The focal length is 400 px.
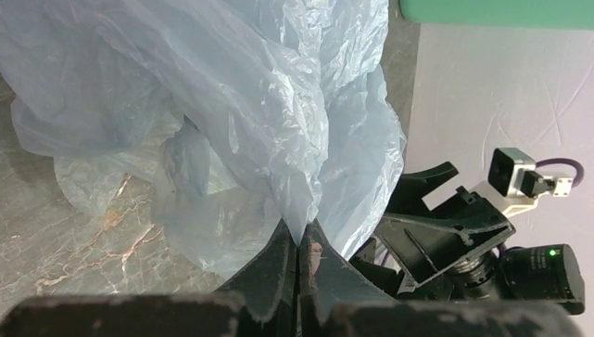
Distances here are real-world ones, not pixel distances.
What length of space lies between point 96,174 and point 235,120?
0.387ft

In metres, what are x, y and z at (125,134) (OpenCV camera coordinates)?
(-0.068, -0.014, 0.159)

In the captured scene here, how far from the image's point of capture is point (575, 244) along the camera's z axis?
68.1 cm

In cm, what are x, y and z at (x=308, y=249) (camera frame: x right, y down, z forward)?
(0.3, 2.1, 10.6)

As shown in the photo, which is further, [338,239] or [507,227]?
[507,227]

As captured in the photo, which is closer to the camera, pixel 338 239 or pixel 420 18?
pixel 338 239

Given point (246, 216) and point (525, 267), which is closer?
point (246, 216)

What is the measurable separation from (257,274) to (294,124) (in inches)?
2.12

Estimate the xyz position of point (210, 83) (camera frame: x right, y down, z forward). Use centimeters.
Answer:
(-2.7, -2.6, 12.4)

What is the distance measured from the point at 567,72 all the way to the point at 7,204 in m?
0.76

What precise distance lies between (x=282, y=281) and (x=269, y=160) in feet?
0.16

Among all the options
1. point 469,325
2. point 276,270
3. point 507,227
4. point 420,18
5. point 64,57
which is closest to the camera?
point 469,325

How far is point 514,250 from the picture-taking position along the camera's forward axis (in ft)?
1.36

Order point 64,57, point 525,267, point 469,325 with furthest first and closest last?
point 525,267 → point 64,57 → point 469,325

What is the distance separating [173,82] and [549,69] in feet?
2.36

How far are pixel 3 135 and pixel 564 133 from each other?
760 mm

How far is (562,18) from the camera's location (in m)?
0.49

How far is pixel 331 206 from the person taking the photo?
163 mm

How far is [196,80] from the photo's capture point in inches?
4.89

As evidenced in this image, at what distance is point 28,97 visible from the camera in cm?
15.9

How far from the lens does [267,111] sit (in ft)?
0.41

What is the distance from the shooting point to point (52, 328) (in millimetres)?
32

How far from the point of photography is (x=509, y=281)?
0.40m
